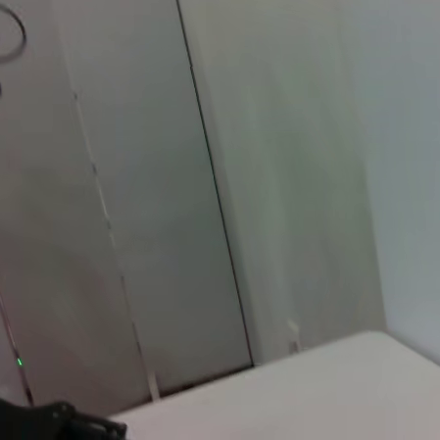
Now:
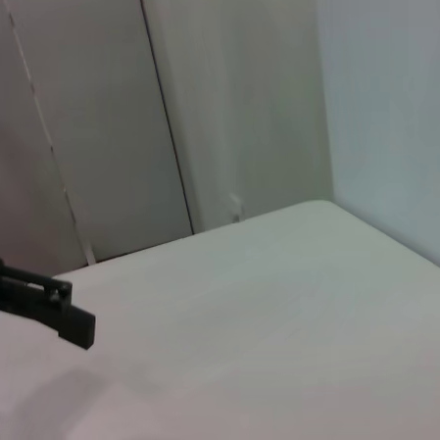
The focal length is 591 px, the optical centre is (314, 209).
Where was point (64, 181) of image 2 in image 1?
[133, 311]
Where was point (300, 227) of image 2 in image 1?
[355, 357]
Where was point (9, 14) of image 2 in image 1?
[94, 163]
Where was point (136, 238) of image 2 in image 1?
[197, 365]
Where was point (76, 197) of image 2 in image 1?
[143, 325]
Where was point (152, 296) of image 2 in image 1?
[220, 426]
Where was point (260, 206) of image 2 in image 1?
[316, 333]
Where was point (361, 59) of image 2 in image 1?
[404, 205]
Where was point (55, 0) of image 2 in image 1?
[135, 150]
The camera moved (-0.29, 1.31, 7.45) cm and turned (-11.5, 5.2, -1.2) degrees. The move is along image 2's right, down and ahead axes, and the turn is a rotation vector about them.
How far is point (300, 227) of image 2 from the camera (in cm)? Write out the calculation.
In image 1: (355, 357)
Lens distortion: small
Corrected for the turn = (355, 357) rotated by (11.5, -5.2, 1.2) degrees = (299, 235)
Parallax in y = 235 - 227 = 8 px, too small to triangulate
Estimated depth: about 73.0 cm
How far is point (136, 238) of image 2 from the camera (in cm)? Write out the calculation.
In image 1: (197, 365)
Lens distortion: small
Corrected for the turn = (197, 365) rotated by (11.5, -5.2, 1.2) degrees = (143, 242)
Parallax in x = 143 - 136 = 7 px, too small to triangulate
Estimated depth: about 179.7 cm
